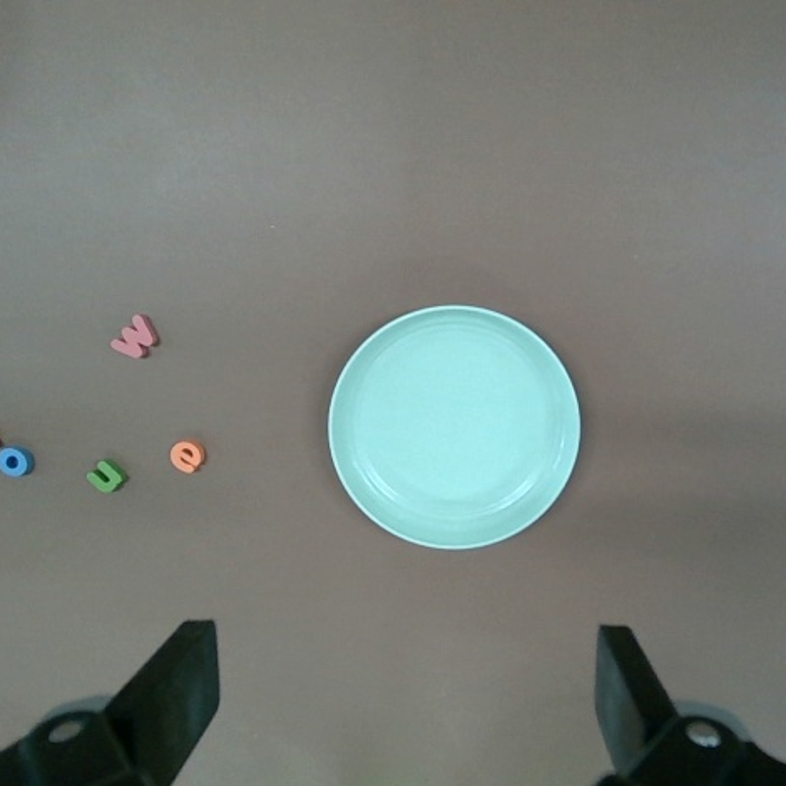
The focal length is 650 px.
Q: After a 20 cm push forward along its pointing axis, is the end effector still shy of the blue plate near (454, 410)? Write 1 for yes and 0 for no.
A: 1
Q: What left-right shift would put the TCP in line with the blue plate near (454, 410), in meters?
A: 0.013 to the right
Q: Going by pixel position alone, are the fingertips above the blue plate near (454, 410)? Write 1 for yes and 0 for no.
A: 0
